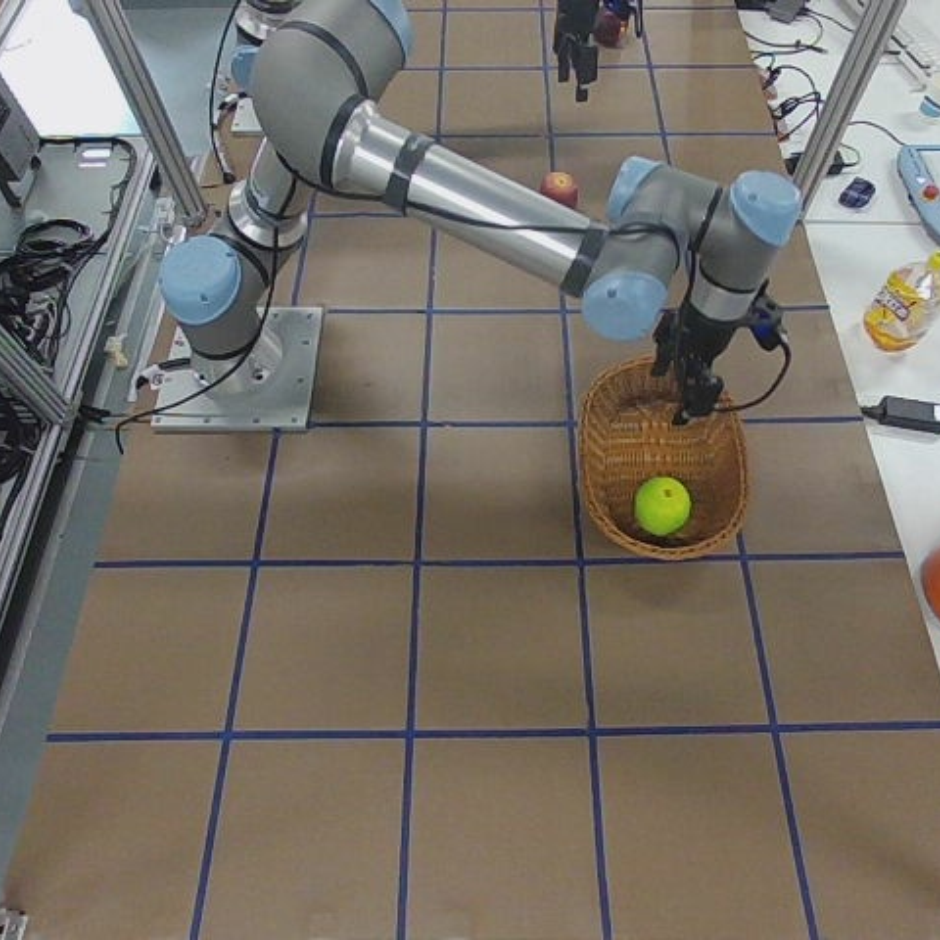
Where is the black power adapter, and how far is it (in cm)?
(909, 414), 125.6 cm
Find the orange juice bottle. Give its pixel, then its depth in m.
(909, 306), 1.259 m
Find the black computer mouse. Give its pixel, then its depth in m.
(860, 192), 1.532 m
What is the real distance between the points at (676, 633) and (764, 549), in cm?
19.3
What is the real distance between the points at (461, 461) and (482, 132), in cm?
81.4
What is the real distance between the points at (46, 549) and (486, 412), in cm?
144.9
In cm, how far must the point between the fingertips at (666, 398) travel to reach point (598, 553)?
24.8
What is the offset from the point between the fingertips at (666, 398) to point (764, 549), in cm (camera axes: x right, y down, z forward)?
16.1, 21.8, 6.6
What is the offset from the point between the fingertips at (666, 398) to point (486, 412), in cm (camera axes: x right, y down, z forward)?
-25.3, 0.7, 19.0
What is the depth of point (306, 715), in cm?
95.9
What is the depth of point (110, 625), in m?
1.021
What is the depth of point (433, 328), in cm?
128.3
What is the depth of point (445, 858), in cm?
87.6
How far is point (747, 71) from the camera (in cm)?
166.5
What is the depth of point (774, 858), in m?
0.872
